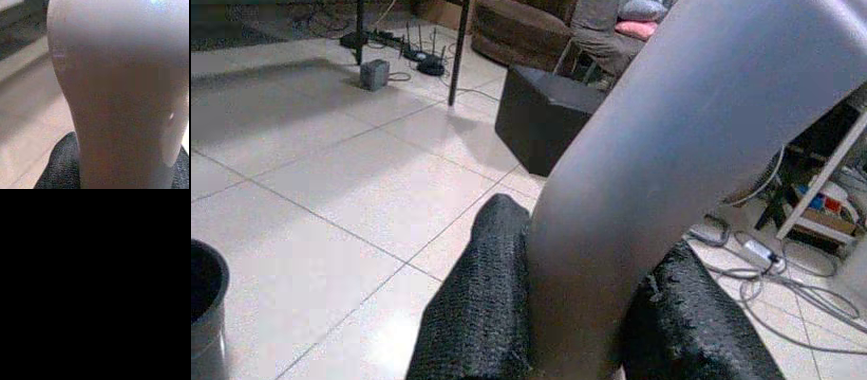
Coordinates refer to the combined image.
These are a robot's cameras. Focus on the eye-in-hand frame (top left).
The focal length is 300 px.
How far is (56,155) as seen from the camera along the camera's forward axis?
0.078 m

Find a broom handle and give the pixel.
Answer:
(133,90)

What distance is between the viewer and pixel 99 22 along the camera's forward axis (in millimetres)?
58

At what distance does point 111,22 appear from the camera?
5.7cm

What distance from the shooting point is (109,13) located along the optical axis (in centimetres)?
5.7
